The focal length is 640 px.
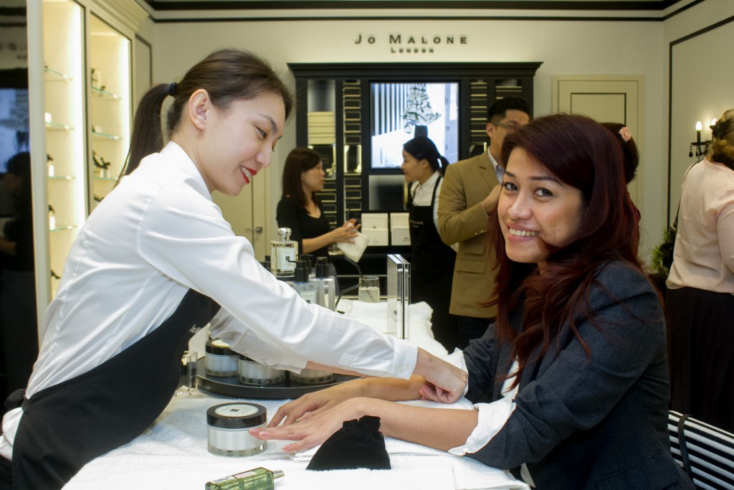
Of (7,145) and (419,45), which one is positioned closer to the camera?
(7,145)

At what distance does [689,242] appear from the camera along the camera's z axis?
277cm

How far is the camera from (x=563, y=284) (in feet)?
4.06

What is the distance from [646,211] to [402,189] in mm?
2505

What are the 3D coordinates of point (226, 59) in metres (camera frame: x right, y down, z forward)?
(-0.28, -0.38, 1.29)

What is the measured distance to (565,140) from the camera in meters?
1.26

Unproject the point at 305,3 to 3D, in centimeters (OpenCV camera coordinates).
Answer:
(-59, -231, 612)

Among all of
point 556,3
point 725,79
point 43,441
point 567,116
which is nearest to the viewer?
point 43,441

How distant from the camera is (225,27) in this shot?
6215 millimetres

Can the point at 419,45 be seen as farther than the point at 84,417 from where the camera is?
Yes

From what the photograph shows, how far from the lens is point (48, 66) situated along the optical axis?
412 centimetres

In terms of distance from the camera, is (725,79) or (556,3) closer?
(725,79)

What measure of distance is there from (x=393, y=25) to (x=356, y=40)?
381 mm

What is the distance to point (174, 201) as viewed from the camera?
112 cm

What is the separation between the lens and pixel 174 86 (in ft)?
4.45

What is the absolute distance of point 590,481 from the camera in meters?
1.19

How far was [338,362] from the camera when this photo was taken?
48.2 inches

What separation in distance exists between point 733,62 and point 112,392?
5469 mm

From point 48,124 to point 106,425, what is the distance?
3.39 meters

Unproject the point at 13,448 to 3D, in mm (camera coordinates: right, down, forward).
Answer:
(-602, 347, 1088)

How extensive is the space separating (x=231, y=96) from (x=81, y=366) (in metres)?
0.58

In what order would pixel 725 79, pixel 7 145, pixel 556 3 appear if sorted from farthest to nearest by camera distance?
1. pixel 556 3
2. pixel 725 79
3. pixel 7 145

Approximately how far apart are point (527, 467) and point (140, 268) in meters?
0.87
